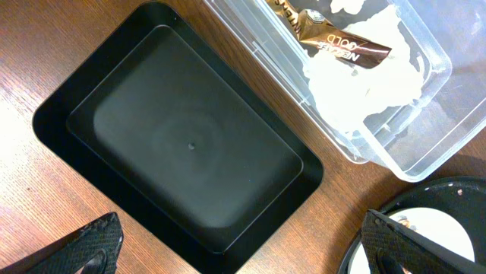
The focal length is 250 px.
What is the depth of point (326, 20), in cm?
27.6
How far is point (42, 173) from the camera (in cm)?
28.2
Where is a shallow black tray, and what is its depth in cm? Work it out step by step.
Location: (154, 121)
Edge pixels: (89, 58), (268, 236)
Apparent size = √((268 - 89)² + (236 - 58)²) = 252 px
Physical size ≈ 27.6 cm
Distance = focal length · physical size / apparent size = 250 · 27.6 / 252 = 27.4 cm
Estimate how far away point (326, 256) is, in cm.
34.0
